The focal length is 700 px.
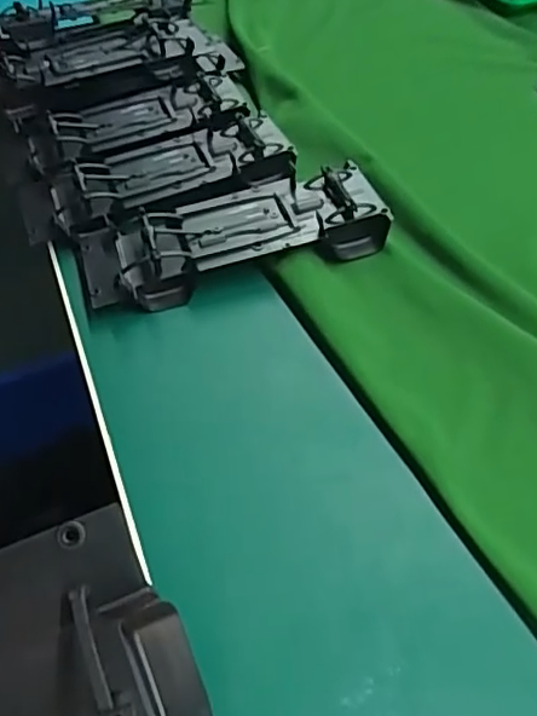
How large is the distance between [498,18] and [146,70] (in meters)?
0.345

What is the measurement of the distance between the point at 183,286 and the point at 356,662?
237mm

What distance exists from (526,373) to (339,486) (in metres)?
0.118

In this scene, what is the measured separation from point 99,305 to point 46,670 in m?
0.278

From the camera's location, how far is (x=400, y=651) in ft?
0.964

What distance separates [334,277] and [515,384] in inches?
5.06

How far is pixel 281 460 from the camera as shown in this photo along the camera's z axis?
0.350m

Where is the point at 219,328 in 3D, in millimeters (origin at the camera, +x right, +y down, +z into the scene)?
(-30, -19, 423)

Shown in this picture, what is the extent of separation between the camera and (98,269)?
0.440m

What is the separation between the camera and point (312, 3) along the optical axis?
718 mm

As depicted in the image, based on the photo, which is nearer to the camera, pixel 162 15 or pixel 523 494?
pixel 523 494

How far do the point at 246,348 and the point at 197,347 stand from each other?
0.030m

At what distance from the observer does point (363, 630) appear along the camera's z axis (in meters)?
0.298

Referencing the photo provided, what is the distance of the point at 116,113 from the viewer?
1.785ft

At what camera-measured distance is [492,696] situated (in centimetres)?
28.3

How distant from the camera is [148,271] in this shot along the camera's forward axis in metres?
0.425

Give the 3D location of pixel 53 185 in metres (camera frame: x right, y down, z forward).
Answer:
(-0.157, -0.126, 0.499)

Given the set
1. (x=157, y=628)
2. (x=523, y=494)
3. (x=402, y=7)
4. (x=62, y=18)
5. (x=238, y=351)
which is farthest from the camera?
(x=402, y=7)

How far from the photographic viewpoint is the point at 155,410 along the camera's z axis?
379 mm

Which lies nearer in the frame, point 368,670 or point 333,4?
point 368,670

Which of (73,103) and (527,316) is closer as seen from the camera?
(527,316)

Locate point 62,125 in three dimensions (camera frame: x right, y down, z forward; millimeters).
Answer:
(-161, -182, 529)

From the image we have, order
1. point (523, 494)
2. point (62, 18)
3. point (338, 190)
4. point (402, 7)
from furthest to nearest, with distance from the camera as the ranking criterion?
1. point (402, 7)
2. point (62, 18)
3. point (338, 190)
4. point (523, 494)
